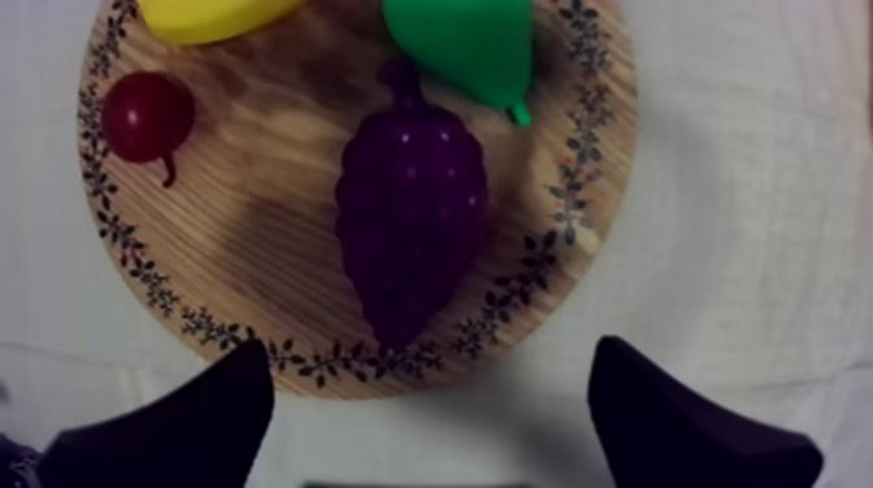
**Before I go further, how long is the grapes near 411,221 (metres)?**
Approximately 0.122 metres.

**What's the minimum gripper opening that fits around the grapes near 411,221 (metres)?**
I'd put it at 0.062 metres.

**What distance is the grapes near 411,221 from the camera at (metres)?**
About 0.196 metres.

